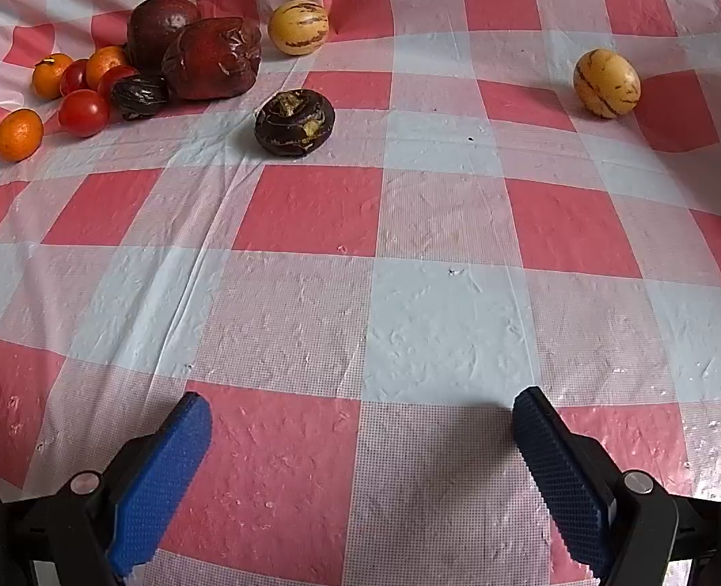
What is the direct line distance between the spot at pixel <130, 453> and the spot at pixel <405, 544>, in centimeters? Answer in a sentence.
The straight-line distance between the spot at pixel <130, 453> and the spot at pixel <405, 544> is 7.4 cm.
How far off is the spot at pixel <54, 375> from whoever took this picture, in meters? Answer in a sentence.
The spot at pixel <54, 375> lies at roughly 0.128 m from the camera.
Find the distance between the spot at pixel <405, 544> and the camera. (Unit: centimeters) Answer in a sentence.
The estimated depth of the spot at pixel <405, 544> from the camera is 9.9 cm.
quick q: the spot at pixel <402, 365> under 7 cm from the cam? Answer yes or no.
no
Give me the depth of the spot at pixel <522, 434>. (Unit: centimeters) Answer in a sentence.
From the viewpoint of this photo, the spot at pixel <522, 434> is 10.7 cm away.
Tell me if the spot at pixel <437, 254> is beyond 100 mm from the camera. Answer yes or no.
yes
